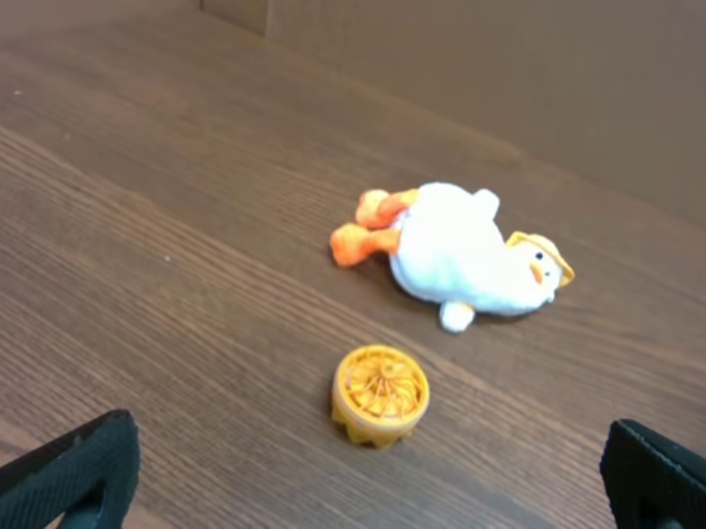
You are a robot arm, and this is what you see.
farthest of the duck plush at (468, 265) and the small orange disc at (380, 394): duck plush
farther from camera (point (328, 382) vs point (321, 112)): point (321, 112)
point (315, 199) farther than point (539, 348) by (cm): 7.3
Euclidean point (178, 143)–the small orange disc at (380, 394) (cm): 29.7
dist point (315, 199) to the duck plush at (468, 265) (cm): 15.6
